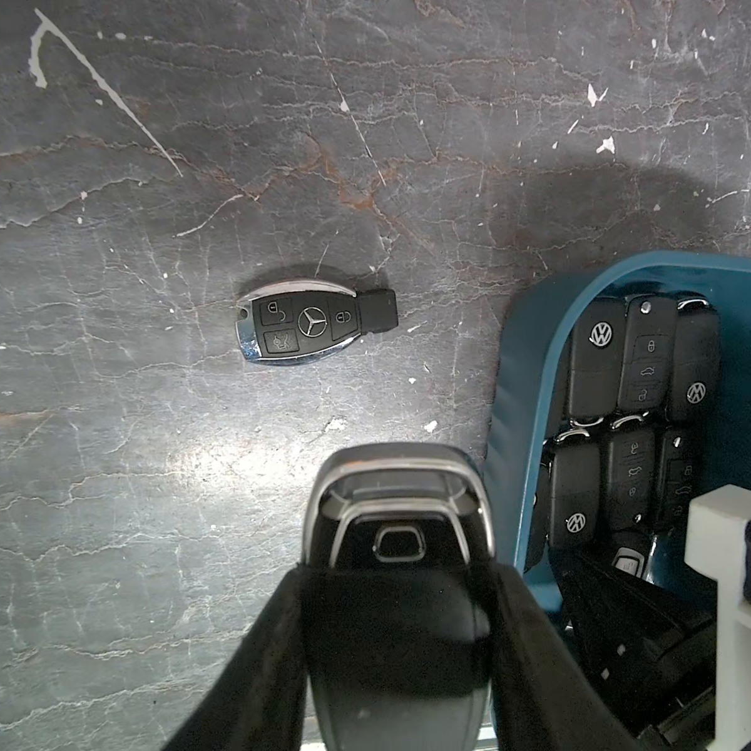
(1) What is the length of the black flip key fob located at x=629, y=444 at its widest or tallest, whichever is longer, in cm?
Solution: approximately 6.6 centimeters
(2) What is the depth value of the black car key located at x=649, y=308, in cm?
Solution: approximately 22.7 centimeters
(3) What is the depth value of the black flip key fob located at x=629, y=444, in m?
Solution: approximately 0.240 meters
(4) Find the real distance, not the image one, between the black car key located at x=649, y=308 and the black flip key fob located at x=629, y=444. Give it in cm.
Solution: approximately 7.2 centimeters
